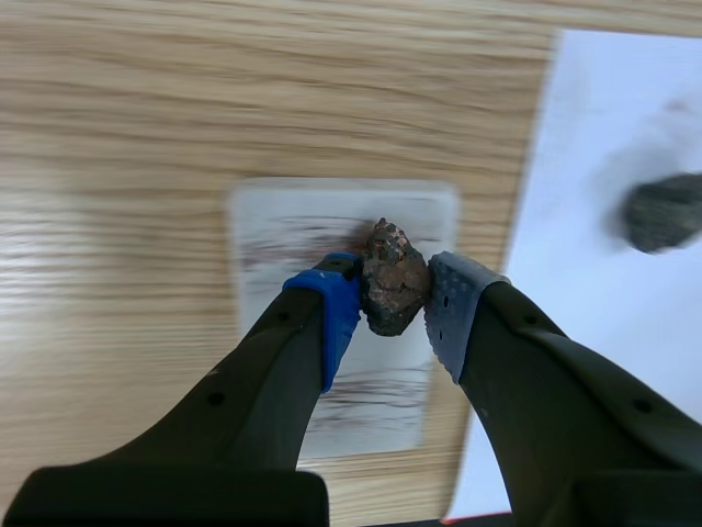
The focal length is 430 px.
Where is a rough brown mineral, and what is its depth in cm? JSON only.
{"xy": [392, 278], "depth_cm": 13.7}
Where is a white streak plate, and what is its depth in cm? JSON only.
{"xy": [287, 225], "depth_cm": 11.6}
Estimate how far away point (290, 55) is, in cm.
10.4
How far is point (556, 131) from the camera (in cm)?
12.1
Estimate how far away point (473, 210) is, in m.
0.13
